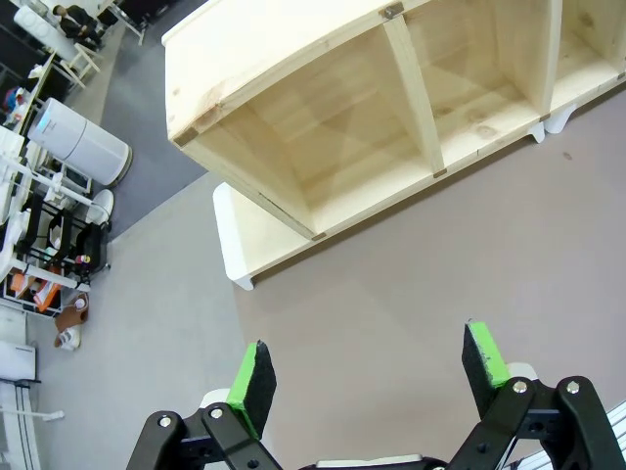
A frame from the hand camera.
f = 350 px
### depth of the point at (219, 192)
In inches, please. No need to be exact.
Approx. 24 in

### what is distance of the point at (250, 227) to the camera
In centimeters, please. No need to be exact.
Approx. 57 cm

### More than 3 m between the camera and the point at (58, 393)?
No

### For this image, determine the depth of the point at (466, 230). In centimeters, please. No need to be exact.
Approx. 47 cm

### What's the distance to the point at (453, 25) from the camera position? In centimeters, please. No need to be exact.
Approx. 44 cm

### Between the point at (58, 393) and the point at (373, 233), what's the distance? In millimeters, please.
Approx. 2705 mm

